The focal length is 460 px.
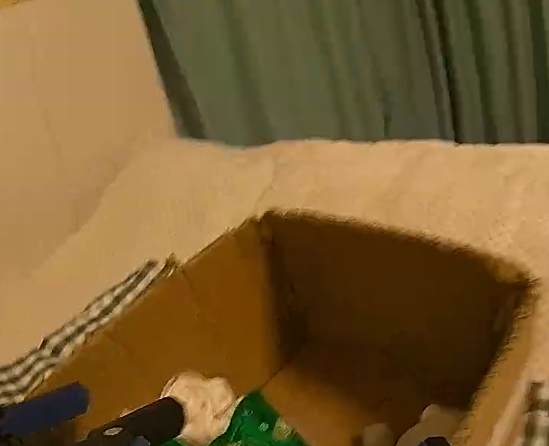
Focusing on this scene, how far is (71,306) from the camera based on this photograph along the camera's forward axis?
1.746 ft

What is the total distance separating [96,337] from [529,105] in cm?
220.4

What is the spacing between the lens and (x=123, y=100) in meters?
0.930

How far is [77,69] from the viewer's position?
0.845 m

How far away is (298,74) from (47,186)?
862 millimetres

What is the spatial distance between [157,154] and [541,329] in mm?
823

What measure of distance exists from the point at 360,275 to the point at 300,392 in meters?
0.118

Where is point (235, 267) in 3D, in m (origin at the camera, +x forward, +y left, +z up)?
(0.346, 0.029, -0.033)

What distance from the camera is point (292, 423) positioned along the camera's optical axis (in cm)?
33.3

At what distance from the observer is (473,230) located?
0.428 metres

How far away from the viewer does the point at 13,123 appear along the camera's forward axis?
2.484 ft

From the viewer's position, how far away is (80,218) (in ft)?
2.887

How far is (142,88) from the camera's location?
966mm

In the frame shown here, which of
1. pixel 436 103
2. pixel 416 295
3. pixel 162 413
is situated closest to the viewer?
pixel 162 413

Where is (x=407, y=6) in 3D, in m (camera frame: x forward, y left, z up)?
(1.953, -0.601, 1.041)

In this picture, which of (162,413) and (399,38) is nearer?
(162,413)

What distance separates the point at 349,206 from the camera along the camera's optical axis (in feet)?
1.762

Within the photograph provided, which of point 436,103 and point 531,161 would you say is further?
point 436,103

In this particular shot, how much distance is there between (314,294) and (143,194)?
1.677 feet

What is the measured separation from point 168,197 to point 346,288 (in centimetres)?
47.3

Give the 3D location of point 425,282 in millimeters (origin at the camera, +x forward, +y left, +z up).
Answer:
(275, -93, -35)

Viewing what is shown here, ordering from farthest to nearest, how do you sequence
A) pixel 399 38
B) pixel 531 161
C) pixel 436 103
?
pixel 436 103
pixel 399 38
pixel 531 161

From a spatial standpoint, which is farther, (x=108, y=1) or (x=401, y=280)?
(x=108, y=1)
